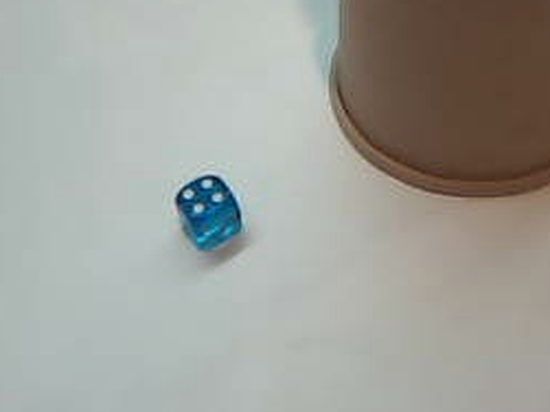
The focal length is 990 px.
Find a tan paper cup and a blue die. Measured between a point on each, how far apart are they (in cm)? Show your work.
Tan paper cup: pixel (474, 69), depth ≈ 20.1 cm
Blue die: pixel (207, 207), depth ≈ 21.8 cm
Offset in the image plane ≈ 6.4 cm
Depth offset = 21.8 - 20.1 = 1.7 cm
Distance = √(offset in the image plane² + depth offset²) = √(6.4² + 1.7²) = 6.6 cm
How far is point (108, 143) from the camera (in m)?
0.25
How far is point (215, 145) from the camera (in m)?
0.24
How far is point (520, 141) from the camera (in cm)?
21.6
